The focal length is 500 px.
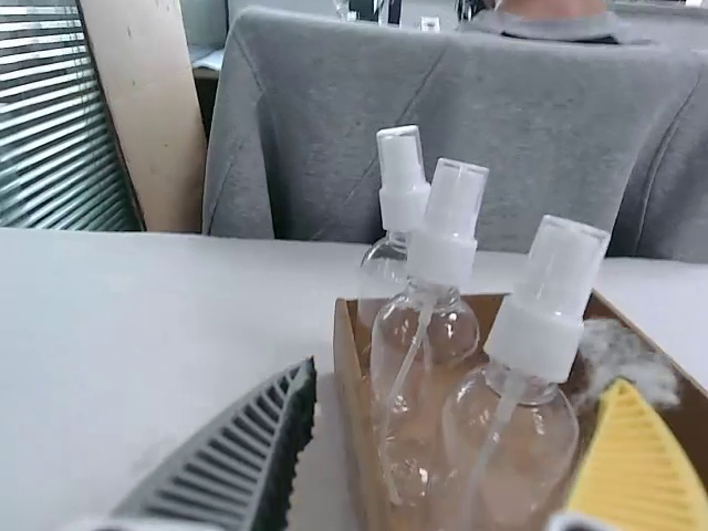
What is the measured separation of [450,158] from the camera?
1.317ft

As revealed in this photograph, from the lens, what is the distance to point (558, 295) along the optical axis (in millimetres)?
139

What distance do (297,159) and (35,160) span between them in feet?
2.145

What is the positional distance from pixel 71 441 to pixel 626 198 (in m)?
0.460

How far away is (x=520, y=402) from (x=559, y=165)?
0.304 meters

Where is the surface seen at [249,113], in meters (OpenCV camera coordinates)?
(-0.093, -0.133, 0.435)

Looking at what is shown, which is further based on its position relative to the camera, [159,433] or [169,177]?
[169,177]

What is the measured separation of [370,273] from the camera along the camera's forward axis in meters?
0.250

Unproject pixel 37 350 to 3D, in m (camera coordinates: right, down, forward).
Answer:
(-0.191, 0.050, 0.300)

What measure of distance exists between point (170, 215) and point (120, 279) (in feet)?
3.408

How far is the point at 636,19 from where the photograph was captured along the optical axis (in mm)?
2017

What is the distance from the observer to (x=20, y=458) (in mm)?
232

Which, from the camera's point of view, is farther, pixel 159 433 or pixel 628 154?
pixel 628 154

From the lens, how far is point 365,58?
0.388 meters

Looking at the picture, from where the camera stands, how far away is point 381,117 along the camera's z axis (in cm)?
40.5

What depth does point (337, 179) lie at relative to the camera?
17.37 inches

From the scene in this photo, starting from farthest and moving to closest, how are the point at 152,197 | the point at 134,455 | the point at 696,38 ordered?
1. the point at 696,38
2. the point at 152,197
3. the point at 134,455

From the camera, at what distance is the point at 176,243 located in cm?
43.6

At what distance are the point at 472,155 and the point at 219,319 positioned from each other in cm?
23.3

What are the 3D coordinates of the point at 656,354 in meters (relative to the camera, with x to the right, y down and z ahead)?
(0.143, 0.042, 0.237)

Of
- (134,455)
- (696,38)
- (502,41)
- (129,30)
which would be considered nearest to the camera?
(134,455)

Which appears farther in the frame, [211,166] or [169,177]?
[169,177]

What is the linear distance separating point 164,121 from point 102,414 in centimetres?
110.7
